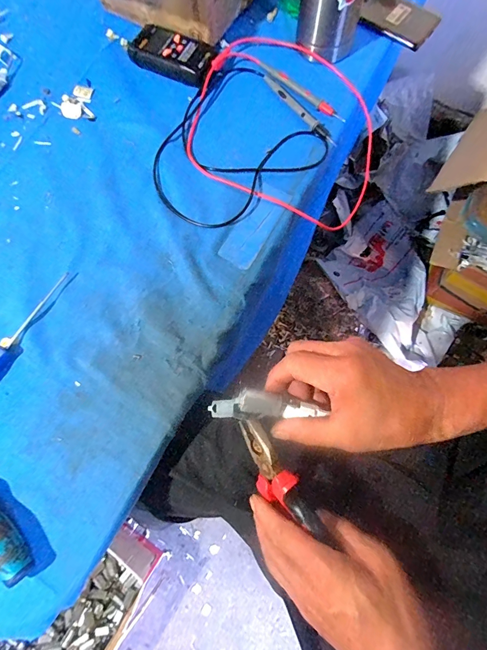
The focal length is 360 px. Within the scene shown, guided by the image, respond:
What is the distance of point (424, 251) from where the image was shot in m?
0.998

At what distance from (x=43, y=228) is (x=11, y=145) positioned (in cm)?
14.0

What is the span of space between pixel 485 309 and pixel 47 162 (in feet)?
3.235

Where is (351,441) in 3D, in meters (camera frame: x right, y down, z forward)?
(0.085, 0.091, 0.280)

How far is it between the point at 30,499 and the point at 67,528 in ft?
0.152

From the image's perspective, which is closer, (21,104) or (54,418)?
(54,418)

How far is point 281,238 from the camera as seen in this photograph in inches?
16.89

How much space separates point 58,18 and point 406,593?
81.1 centimetres

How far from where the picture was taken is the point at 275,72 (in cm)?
48.8

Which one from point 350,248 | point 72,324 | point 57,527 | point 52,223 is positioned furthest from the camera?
point 350,248

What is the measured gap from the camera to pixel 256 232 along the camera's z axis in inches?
16.60

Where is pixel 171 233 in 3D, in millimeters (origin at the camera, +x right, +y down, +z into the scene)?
(-85, -108, 422)

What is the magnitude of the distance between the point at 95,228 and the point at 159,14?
318mm

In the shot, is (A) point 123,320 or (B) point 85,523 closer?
(B) point 85,523

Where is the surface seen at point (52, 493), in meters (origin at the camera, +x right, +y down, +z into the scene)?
(-0.184, 0.163, 0.346)

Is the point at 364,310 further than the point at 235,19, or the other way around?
the point at 364,310

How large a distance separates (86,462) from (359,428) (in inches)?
10.34

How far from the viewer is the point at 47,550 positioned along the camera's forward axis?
331mm

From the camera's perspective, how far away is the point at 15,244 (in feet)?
1.410

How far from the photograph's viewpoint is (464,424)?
0.936 ft

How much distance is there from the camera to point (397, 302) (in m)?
0.964

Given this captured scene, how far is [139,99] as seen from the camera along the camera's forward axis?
48.6 cm

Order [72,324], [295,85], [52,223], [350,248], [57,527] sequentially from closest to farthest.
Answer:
1. [57,527]
2. [72,324]
3. [52,223]
4. [295,85]
5. [350,248]
